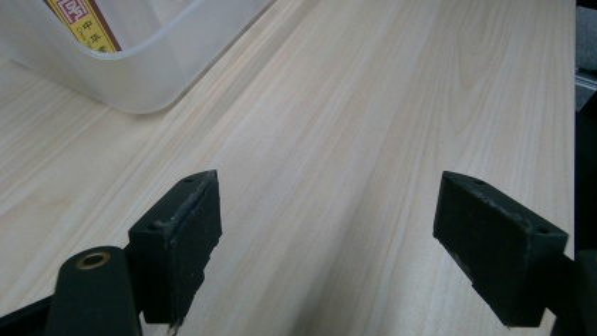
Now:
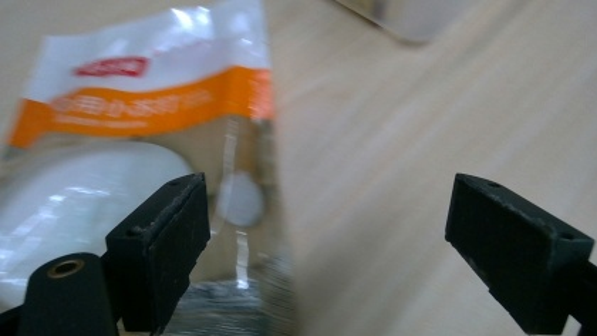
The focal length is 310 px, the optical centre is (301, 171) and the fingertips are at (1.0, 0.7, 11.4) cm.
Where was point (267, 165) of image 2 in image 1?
out of view
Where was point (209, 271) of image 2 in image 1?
out of view
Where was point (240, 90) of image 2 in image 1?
out of view
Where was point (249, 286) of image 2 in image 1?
out of view
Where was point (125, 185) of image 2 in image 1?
out of view
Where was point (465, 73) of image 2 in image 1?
[211, 136]
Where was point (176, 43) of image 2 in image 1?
out of view
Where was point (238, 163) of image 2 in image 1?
out of view
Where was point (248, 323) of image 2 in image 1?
out of view
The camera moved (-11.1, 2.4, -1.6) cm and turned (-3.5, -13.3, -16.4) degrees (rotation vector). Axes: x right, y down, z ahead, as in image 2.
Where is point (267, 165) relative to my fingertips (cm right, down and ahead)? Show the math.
Match in image 1: out of view, so can't triangulate
Estimated depth: about 16.9 cm
Right of the camera = (x - centre x) * depth / focal length = (267 - 301) * 16.9 / 310 = -1.9 cm
Down from the camera = (y - centre y) * depth / focal length = (165 - 171) * 16.9 / 310 = -0.3 cm
Offset = (right, down, depth) - fingertips = (-1.9, -0.3, 16.9) - (1.0, 0.7, 11.4) = (-2.9, -1.0, 5.5) cm
Would closing now pinch that exact spot? no
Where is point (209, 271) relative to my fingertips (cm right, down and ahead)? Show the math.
Match in image 1: out of view, so can't triangulate
Estimated depth: about 13.2 cm
Right of the camera = (x - centre x) * depth / focal length = (209 - 301) * 13.2 / 310 = -3.9 cm
Down from the camera = (y - centre y) * depth / focal length = (271 - 171) * 13.2 / 310 = 4.3 cm
Offset = (right, down, depth) - fingertips = (-3.9, 4.3, 13.2) - (1.0, 0.7, 11.4) = (-4.9, 3.6, 1.8) cm
Would closing now pinch that exact spot? no
